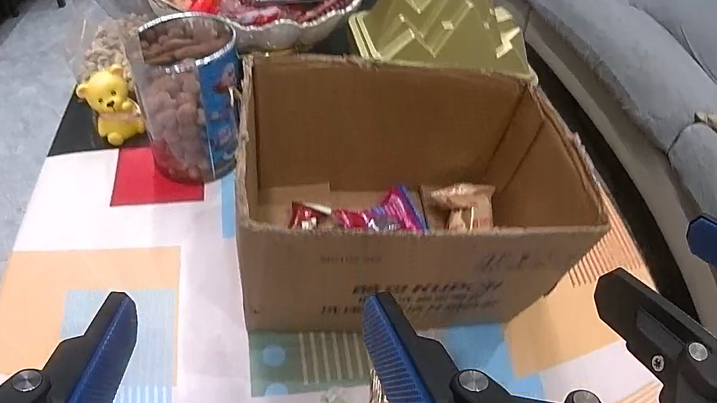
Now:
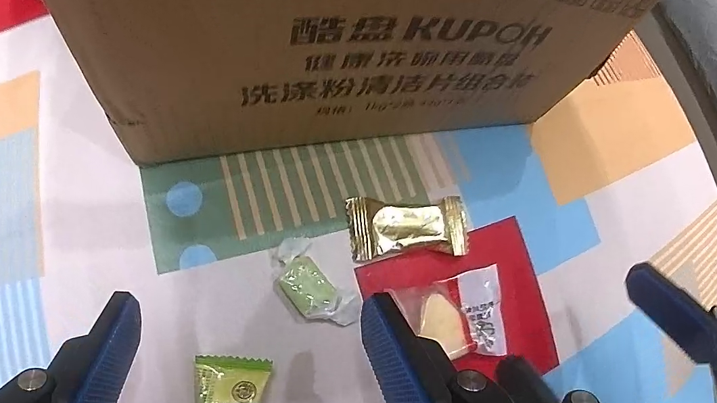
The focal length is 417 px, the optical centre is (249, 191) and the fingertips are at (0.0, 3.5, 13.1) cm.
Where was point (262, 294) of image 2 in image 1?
out of view
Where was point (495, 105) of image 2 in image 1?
[475, 315]
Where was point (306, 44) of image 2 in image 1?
[360, 293]
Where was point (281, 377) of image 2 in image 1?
out of view
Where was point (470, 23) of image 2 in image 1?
[449, 284]
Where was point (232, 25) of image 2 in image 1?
[326, 285]
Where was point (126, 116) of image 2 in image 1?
[255, 308]
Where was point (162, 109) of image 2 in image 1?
[274, 308]
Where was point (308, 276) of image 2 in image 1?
out of view
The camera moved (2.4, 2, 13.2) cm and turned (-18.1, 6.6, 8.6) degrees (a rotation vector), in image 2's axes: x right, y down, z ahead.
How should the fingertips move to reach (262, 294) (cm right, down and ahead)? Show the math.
Match in image 1: out of view, so can't triangulate
Depth by eye ≈ 17.8 cm
Right of the camera = (x - centre x) × depth / focal length = (262 - 249) × 17.8 / 417 = 0.6 cm
Down from the camera = (y - centre y) × depth / focal length = (294 - 191) × 17.8 / 417 = 4.4 cm
From the fingertips = (right, down, depth) - fingertips = (0.6, 4.4, 17.8) - (0.0, 3.5, 13.1) = (0.6, 0.9, 4.7) cm
Would closing now pinch that exact spot? no
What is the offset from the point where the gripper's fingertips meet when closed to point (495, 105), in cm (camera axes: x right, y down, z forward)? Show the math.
Match in image 1: (475, 315)
Lens distortion: too large to triangulate
Depth by eye ≈ 17.9 cm
Right of the camera ≈ 12.3 cm
Down from the camera ≈ -4.3 cm
From the fingertips = (right, down, depth) - fingertips = (12.3, -4.3, 17.9) - (0.0, 3.5, 13.1) = (12.3, -7.8, 4.8) cm
Would closing now pinch that exact spot? no
